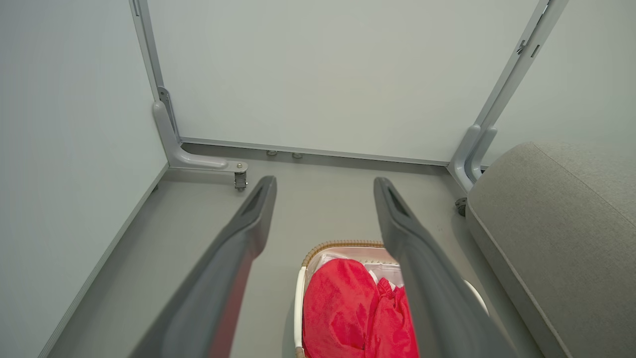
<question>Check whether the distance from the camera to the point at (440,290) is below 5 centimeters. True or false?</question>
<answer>False.</answer>
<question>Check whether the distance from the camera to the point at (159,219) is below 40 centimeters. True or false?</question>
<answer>False.</answer>
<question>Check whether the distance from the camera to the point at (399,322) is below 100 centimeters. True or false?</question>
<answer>True.</answer>
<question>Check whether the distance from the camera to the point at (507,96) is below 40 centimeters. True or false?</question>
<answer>False.</answer>
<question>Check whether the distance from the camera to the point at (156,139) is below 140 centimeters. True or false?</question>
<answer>True.</answer>
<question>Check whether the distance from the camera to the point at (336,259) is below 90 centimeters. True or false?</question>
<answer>True.</answer>
